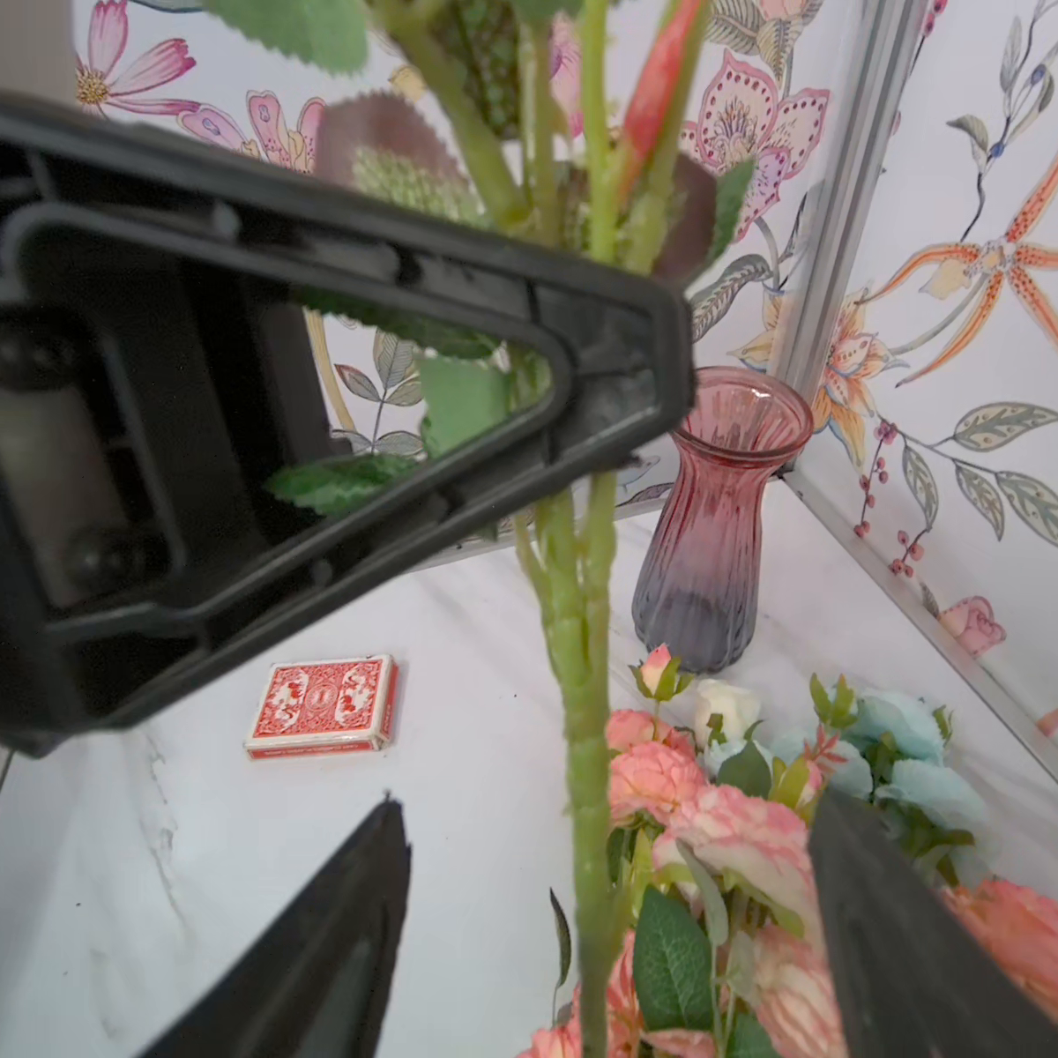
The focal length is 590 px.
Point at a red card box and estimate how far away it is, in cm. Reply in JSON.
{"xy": [328, 703], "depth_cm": 43.8}
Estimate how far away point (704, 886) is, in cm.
24.6
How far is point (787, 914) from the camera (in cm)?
23.7
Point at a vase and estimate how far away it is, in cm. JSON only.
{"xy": [722, 589], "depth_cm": 42.5}
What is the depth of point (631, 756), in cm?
34.4
